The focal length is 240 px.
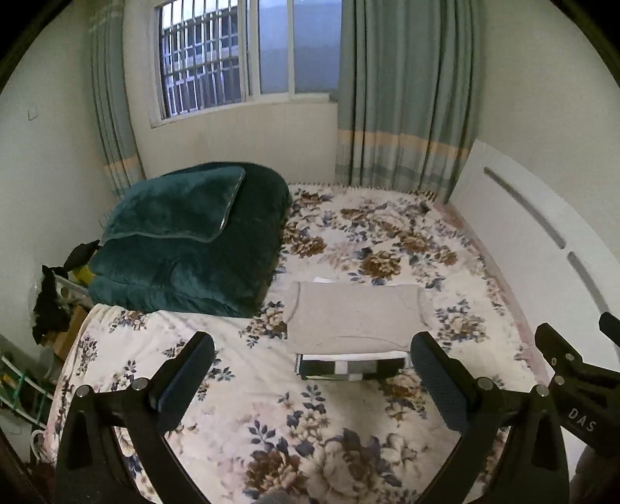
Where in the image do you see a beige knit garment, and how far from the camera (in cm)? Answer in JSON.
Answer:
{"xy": [355, 316], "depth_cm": 51.2}

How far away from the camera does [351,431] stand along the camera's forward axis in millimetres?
435

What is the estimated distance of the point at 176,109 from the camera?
1.335 m

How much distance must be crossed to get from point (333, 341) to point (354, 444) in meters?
0.255

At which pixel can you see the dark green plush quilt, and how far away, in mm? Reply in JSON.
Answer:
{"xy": [186, 240], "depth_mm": 740}

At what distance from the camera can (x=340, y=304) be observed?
21.03 inches

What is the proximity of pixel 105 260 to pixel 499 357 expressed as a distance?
147.6cm

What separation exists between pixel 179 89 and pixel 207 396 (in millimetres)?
1897

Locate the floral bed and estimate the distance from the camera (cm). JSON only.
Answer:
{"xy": [271, 427], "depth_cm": 44.5}

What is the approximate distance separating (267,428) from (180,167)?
5.730 feet

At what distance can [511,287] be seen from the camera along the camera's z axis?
754mm

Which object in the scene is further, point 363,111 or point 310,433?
point 363,111

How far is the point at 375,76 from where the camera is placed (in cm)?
96.0

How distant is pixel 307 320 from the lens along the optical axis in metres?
0.513

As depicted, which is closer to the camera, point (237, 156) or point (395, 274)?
point (395, 274)

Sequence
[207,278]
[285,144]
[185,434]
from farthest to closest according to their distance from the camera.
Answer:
[285,144] > [207,278] > [185,434]

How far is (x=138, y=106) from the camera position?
44.90 inches

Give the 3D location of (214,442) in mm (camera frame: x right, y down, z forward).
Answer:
(-220, 420, 402)

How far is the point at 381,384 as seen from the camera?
0.519 m

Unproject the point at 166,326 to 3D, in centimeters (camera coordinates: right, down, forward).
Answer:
(-45.4, 20.8, 64.6)
